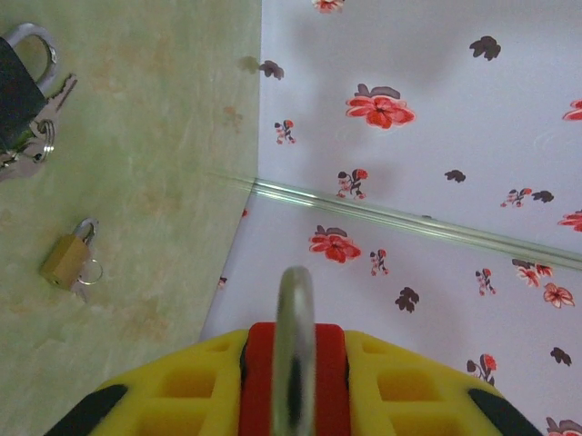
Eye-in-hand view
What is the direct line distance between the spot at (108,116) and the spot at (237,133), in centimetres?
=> Approx. 34.9 cm.
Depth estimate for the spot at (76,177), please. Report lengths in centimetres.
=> Approx. 20.2 cm.
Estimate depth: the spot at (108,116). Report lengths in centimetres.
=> Approx. 21.7 cm.
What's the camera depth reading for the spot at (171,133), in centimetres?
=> Approx. 31.3 cm.
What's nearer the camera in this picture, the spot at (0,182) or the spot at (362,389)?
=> The spot at (362,389).
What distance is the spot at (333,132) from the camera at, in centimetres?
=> Approx. 68.4 cm.
